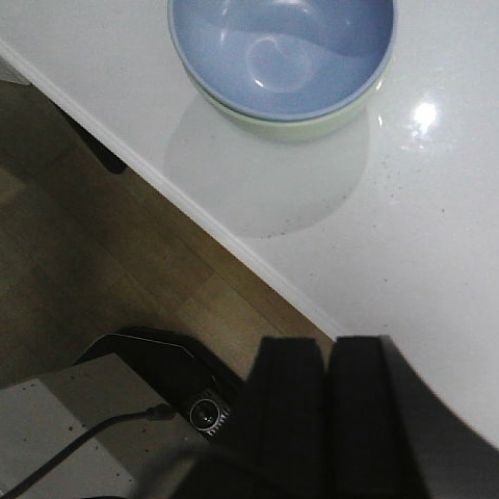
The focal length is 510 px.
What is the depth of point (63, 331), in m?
1.270
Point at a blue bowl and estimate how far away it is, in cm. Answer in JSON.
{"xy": [274, 59], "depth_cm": 37.5}
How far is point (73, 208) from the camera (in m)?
1.368
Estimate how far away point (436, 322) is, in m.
0.317
